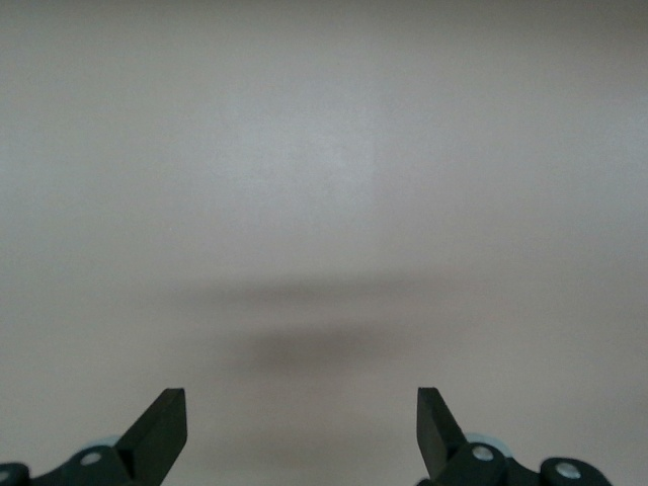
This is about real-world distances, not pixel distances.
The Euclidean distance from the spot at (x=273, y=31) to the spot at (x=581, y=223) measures 19.0 inches.
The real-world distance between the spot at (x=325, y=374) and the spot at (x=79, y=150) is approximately 17.2 inches.
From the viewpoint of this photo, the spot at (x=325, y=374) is 21.3 inches away.
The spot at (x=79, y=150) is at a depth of 19.7 inches.
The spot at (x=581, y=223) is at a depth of 21.0 inches.
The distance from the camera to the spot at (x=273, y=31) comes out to 19.5 inches.
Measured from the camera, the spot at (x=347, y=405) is 21.5 inches away.
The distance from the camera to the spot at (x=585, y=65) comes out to 20.2 inches.
